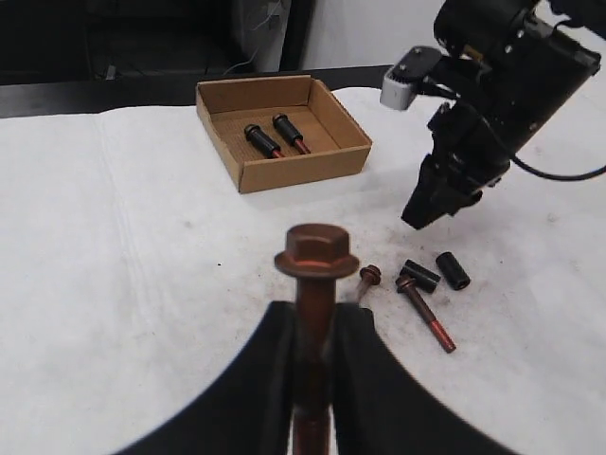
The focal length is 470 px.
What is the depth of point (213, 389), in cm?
7.8
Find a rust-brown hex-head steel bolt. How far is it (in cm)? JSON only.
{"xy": [316, 258], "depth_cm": 10.6}
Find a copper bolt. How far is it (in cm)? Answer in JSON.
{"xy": [404, 283], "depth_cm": 41.9}
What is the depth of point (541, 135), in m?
0.699
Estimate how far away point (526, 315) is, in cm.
43.8
